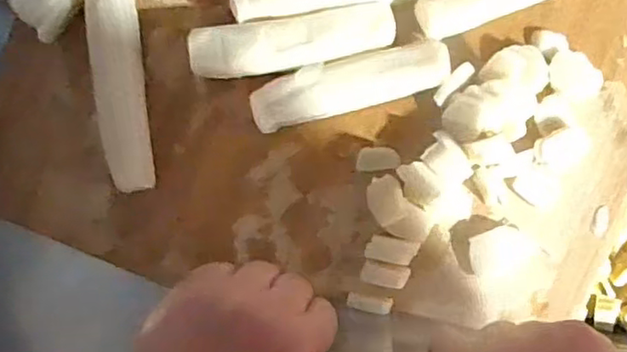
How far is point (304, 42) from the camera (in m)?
0.40
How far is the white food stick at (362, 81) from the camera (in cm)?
41.6
